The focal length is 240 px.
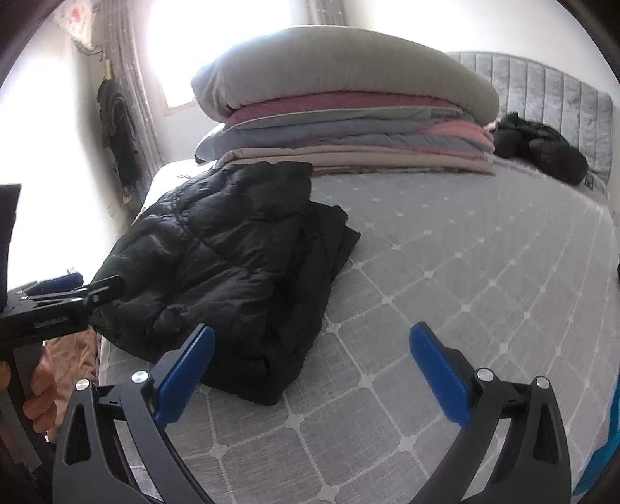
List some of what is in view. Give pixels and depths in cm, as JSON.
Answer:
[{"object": "jacket", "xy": [232, 267], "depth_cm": 20.1}]

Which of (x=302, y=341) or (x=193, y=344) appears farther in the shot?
(x=302, y=341)

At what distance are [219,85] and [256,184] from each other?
16.89 inches

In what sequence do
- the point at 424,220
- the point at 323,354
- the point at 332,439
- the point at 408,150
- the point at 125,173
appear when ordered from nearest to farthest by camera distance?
1. the point at 332,439
2. the point at 323,354
3. the point at 424,220
4. the point at 408,150
5. the point at 125,173

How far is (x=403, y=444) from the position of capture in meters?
0.14

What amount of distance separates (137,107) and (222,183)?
2.05 m

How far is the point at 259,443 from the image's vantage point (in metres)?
0.15

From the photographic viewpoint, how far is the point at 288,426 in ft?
0.54

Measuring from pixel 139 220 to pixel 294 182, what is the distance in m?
0.23

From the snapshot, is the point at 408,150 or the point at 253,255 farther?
the point at 408,150

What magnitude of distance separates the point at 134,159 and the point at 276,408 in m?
2.16

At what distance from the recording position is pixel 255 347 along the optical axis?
6.19 inches

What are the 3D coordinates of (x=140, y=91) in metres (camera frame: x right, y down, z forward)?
(-1.479, -1.432, 1.258)

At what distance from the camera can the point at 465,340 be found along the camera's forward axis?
20.0cm

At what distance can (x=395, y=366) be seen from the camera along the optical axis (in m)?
0.20

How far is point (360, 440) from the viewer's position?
14.8 cm

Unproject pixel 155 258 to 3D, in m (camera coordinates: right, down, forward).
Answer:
(-0.156, 0.002, 0.202)

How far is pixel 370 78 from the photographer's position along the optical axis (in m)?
0.47
